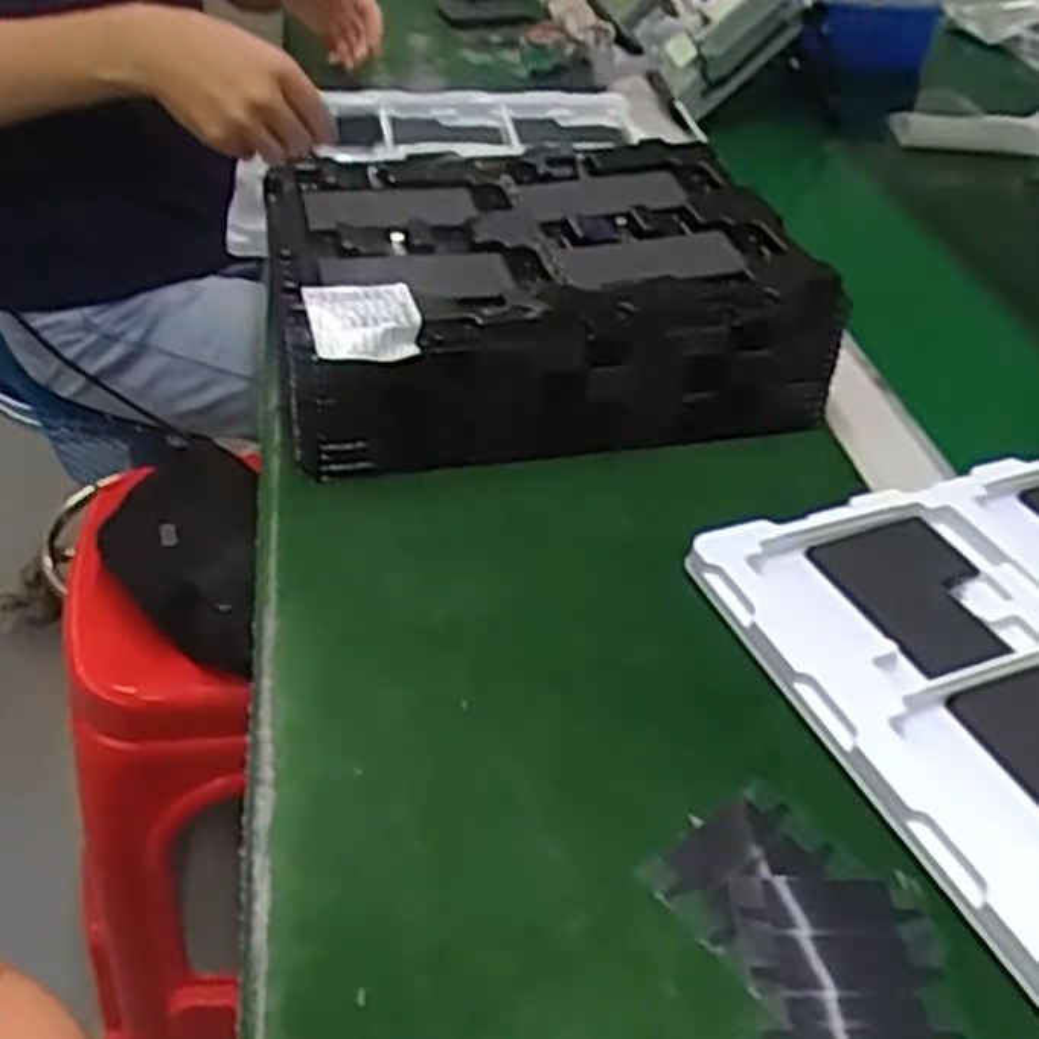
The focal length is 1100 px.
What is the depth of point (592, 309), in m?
0.595
